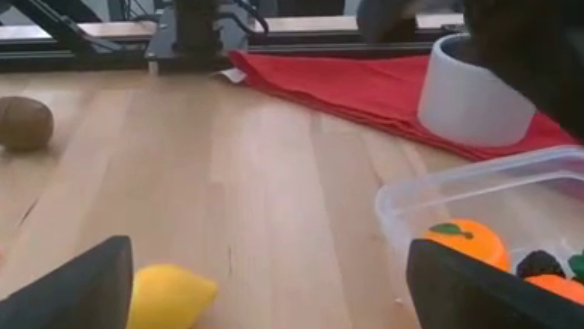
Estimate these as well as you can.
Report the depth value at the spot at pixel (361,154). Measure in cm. 46.1 centimetres.
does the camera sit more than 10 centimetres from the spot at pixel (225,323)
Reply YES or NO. YES.
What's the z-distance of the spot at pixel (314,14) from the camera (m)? 2.399 metres.
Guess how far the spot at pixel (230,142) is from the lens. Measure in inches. 18.5 inches.
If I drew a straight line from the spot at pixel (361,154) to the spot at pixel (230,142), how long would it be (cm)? 12.2 centimetres.
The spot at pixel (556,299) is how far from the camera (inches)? 3.2 inches.
